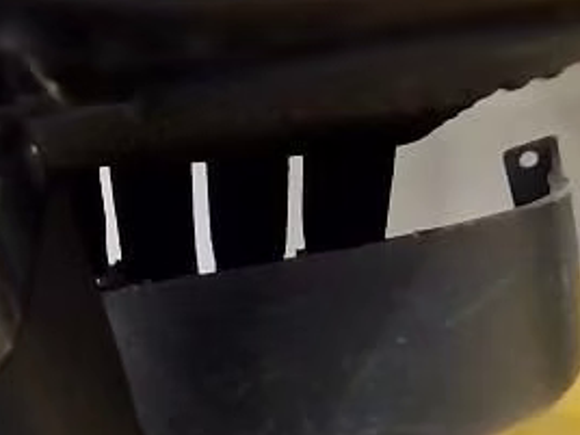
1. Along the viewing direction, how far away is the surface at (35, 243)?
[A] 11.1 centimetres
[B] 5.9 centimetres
[B] 5.9 centimetres
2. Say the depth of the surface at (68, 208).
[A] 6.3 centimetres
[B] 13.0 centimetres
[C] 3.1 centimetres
[A] 6.3 centimetres
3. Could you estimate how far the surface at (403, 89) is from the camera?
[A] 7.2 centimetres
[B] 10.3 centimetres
[A] 7.2 centimetres
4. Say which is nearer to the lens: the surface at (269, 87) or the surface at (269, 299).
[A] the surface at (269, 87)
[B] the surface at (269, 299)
[A] the surface at (269, 87)
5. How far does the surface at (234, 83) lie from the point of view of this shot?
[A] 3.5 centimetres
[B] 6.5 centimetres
[B] 6.5 centimetres
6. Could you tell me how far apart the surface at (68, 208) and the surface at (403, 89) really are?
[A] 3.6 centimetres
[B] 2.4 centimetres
[A] 3.6 centimetres
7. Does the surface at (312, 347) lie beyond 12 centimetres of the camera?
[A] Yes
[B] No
[B] No
